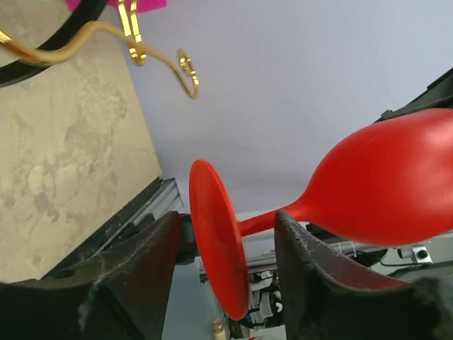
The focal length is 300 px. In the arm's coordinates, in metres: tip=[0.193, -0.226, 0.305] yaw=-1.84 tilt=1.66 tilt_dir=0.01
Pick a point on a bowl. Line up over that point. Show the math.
Bowl: at (402, 180)
Spot straight below the gripper: left of the image
Gap right in the image ~ 0.018 m
Gap up in the image ~ 0.016 m
Image right, in the arm's axes = (cos(yaw), sin(yaw)) = (cos(-1.84), sin(-1.84)) = (-0.266, -0.964)
Image up, in the arm's axes = (-sin(yaw), cos(yaw)) = (0.964, -0.266)
Move = gap right * image right + gap up * image up = 0.018 * (-0.266, -0.964) + 0.016 * (0.964, -0.266) = (0.011, -0.022) m
Target = tip + move = (0.193, -0.226) + (0.011, -0.022) = (0.204, -0.248) m
Distance to move = sqrt(0.011**2 + (-0.022)**2) = 0.025 m
Lined up before the move (within 0.02 m)? 0.025 >= 0.02, so no
